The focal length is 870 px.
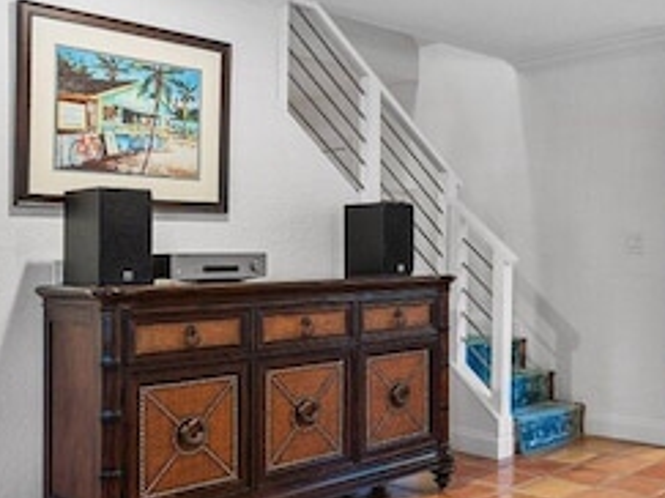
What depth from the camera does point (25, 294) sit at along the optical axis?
3.53 meters

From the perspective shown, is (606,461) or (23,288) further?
(606,461)

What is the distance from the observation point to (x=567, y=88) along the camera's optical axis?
5387 millimetres

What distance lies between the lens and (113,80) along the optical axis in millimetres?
3748

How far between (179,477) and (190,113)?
1557 mm

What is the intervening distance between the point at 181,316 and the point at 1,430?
0.83m

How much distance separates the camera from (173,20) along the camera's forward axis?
155 inches

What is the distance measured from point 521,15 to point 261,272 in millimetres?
2016

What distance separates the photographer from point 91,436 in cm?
319

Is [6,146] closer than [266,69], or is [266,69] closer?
[6,146]

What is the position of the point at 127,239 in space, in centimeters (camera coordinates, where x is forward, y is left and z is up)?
(328, 70, 3)

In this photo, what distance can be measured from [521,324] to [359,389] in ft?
6.98

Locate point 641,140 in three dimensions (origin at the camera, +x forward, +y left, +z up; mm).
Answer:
(4992, -1856, 650)

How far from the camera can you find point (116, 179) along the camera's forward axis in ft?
12.3

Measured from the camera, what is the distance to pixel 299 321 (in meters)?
3.62

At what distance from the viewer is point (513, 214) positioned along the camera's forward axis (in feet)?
18.6

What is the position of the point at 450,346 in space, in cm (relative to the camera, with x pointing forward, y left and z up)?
(467, -65, -53)

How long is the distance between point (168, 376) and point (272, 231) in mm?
1153

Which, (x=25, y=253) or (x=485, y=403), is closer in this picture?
(x=25, y=253)

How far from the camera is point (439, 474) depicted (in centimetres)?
417

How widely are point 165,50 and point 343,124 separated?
2.28 metres
